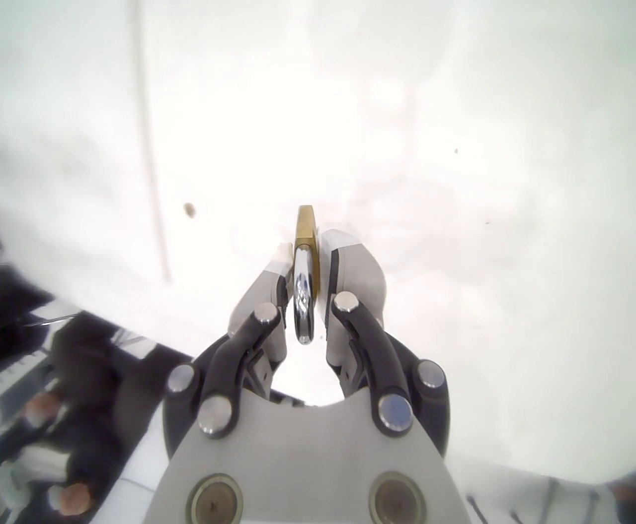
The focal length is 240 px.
<question>Compare the spot at (556, 459) with the lock seen at (303, 224): which one is closer to the camera? Answer in a sentence.</question>
<answer>Weighing the spot at (556, 459) against the lock seen at (303, 224) for camera distance, the nearer is the lock seen at (303, 224).</answer>
<question>Depth check: is the spot at (464, 98) in front of the spot at (153, 192) from the camera's point of view?</question>
<answer>Yes</answer>
<question>Depth estimate for the spot at (537, 23), please. Answer in a sentence.</question>
<answer>The spot at (537, 23) appears at a camera distance of 9.7 cm.</answer>
<question>What's the distance to the spot at (159, 154) from the camera position? Answer in a sentence.</question>
<answer>Along the camera's viewing axis, the spot at (159, 154) is 18.6 cm out.</answer>
<question>Depth of the spot at (141, 18) from the viewer? Answer in a sentence.</question>
<answer>The spot at (141, 18) lies at roughly 13.8 cm from the camera.</answer>
